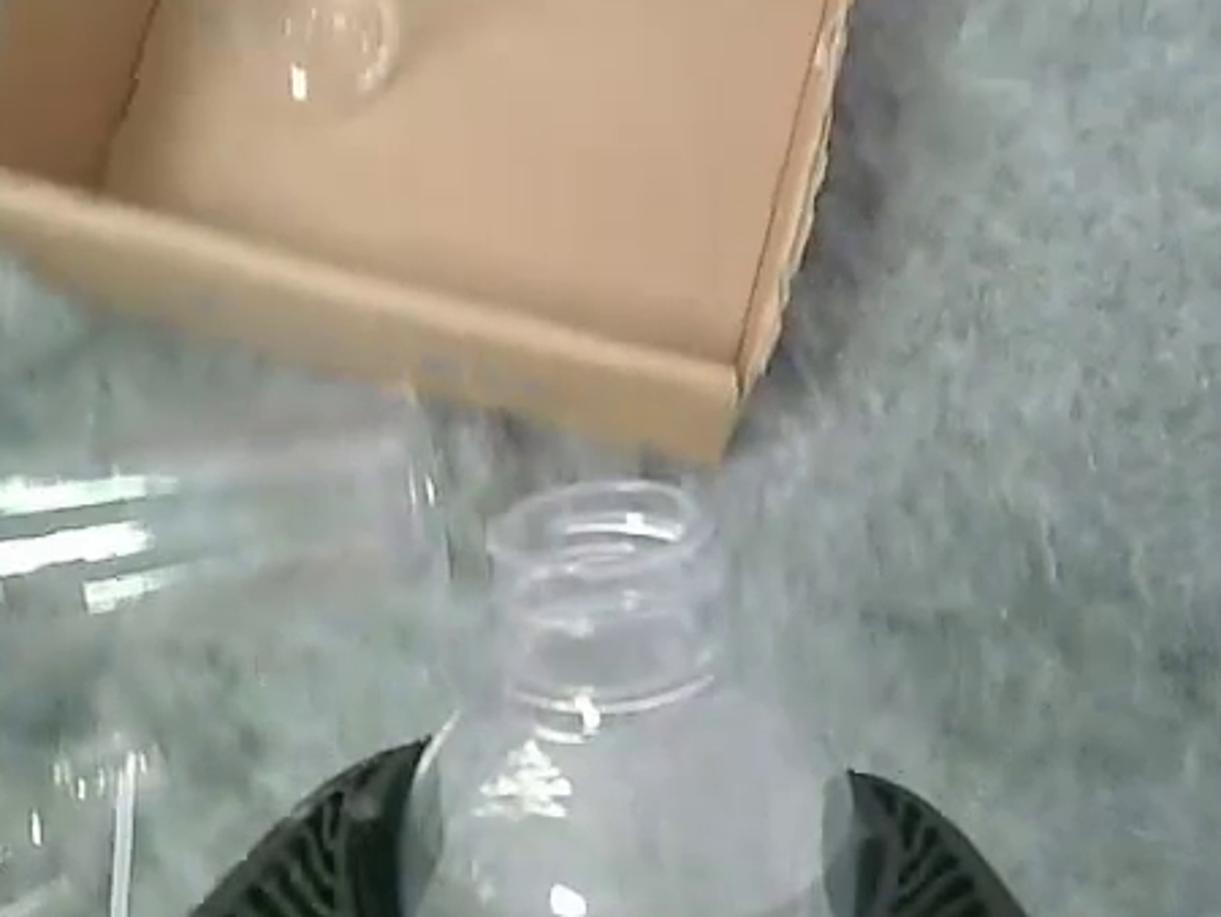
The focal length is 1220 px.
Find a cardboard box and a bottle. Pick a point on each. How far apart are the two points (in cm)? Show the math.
Cardboard box: pixel (549, 231), depth ≈ 28.2 cm
Bottle: pixel (628, 831), depth ≈ 11.8 cm
Offset across the image ≈ 11.0 cm
Depth offset = 28.2 - 11.8 = 16.4 cm
Total distance = √(offset across the image² + depth offset²) = √(11.0² + 16.4²) = 19.7 cm
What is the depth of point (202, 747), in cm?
26.2
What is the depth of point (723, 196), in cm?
28.0
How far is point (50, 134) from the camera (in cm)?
26.7
